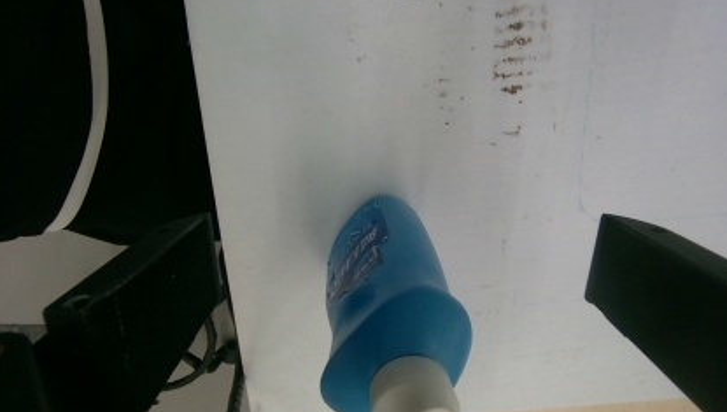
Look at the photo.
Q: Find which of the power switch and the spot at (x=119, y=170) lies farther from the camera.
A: There isn't a power switch in this view.
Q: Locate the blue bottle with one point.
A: (x=389, y=293)
